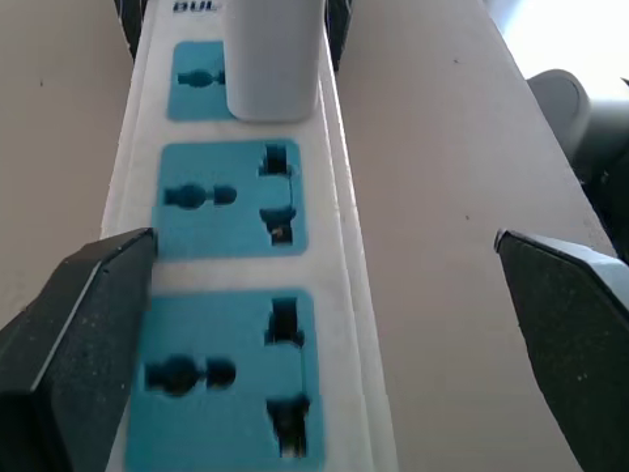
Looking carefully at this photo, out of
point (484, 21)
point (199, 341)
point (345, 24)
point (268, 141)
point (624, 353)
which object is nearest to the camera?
point (624, 353)

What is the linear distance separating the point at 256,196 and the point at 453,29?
0.504ft

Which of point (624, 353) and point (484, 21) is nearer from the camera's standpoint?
point (624, 353)

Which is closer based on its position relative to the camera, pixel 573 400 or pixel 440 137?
pixel 573 400

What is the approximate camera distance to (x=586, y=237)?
163 millimetres

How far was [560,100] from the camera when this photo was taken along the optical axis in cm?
35.4

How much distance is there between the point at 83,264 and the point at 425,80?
163 millimetres

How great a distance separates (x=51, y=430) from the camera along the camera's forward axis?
0.060m

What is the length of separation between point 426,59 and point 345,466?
171mm

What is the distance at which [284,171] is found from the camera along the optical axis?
12.2cm

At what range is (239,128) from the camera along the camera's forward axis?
0.124 m

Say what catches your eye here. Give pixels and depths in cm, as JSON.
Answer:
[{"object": "charger", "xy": [273, 3], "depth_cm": 10.1}]

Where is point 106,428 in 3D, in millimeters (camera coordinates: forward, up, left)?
(74, -28, 30)

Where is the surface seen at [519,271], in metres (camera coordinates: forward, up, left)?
(0.097, -0.006, -0.037)

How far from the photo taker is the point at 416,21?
224mm

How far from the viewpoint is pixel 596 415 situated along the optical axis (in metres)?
0.075

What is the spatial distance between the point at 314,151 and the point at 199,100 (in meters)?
0.033

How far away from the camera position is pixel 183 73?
13.4 cm
